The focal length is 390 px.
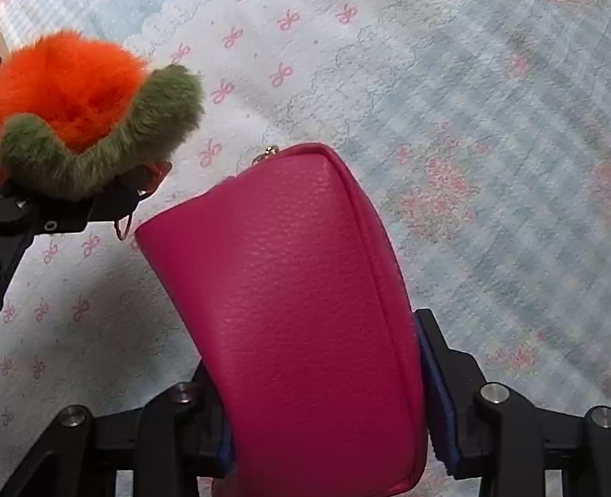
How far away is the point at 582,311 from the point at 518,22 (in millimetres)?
184

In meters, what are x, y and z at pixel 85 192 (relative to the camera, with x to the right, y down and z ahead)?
(-0.068, -0.016, 0.103)

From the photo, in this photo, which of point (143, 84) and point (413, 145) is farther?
point (413, 145)

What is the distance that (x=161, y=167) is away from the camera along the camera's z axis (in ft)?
0.40

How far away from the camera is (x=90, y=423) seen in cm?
6.8

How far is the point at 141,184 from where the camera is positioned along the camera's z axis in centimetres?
12.3

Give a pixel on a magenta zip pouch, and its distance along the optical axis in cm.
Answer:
(297, 314), 8.5 cm

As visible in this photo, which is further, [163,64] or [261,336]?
[163,64]

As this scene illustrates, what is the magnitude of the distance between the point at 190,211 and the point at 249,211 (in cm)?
1.6

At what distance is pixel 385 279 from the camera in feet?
0.29

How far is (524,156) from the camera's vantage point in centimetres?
17.9

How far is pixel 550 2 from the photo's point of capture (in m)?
0.19

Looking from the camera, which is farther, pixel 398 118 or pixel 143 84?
pixel 398 118

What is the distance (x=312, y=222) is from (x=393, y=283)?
24mm

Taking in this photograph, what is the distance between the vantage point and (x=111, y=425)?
7.3 centimetres

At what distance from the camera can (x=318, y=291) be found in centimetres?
8.6

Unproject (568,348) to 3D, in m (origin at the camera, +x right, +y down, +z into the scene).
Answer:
(0.135, 0.055, 0.162)
